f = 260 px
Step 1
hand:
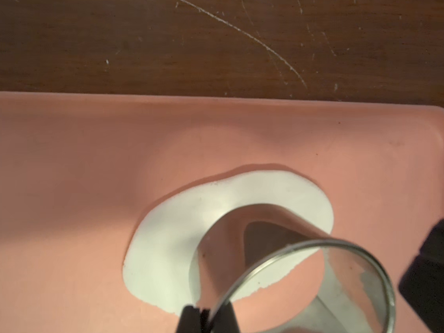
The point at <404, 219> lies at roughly 22.6 cm from the camera.
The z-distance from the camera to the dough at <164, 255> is 15.4 cm.
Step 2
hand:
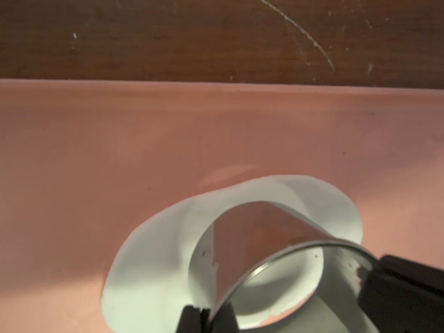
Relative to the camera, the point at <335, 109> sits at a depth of 15.1 cm.
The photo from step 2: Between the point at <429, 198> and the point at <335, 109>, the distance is 9.1 cm.
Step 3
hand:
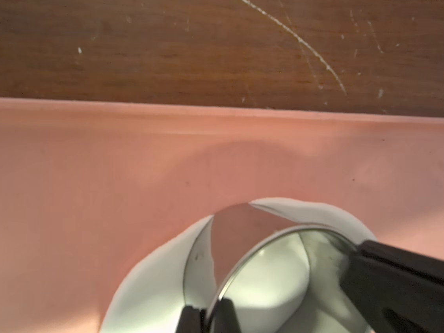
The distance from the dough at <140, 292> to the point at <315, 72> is 12.5 cm.
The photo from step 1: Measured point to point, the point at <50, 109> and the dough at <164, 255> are 9.8 cm apart.
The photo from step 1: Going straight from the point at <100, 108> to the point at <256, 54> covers 10.1 cm.
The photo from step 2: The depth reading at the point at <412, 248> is 18.6 cm.
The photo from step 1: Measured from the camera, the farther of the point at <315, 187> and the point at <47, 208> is the point at <315, 187>.
